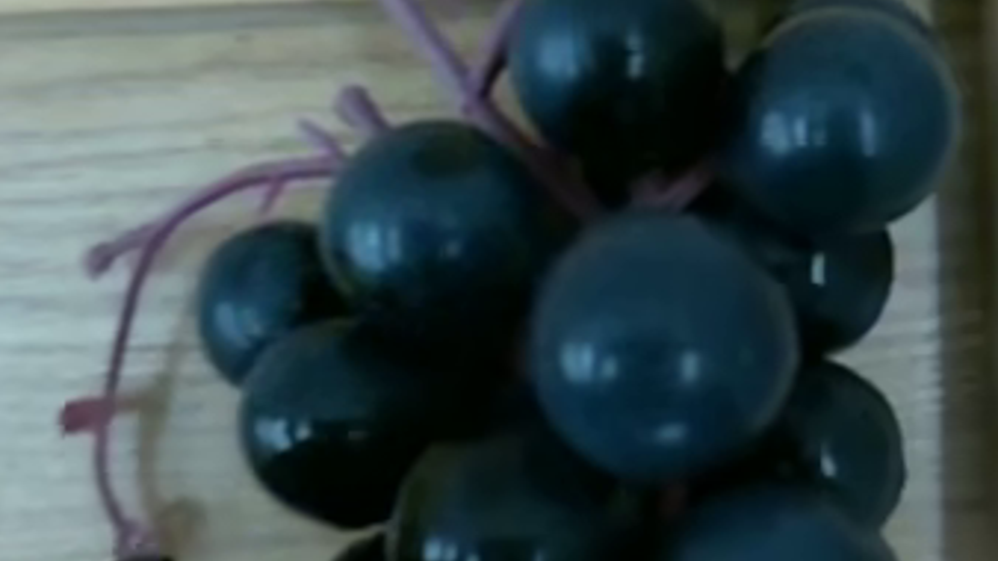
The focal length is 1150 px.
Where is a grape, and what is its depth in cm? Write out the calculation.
Position in the image: (600, 341)
Opposite edges: (564, 253), (752, 441)
Span in the image = √((752 − 564)² + (441 − 253)²) = 266 px
True span ≈ 2.0 cm
Distance from the camera = focal length × true span / span in the image = 1150 × 2.0 / 266 = 8.6 cm
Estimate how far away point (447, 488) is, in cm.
9.0
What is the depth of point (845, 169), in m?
0.10
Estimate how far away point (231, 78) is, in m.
0.14
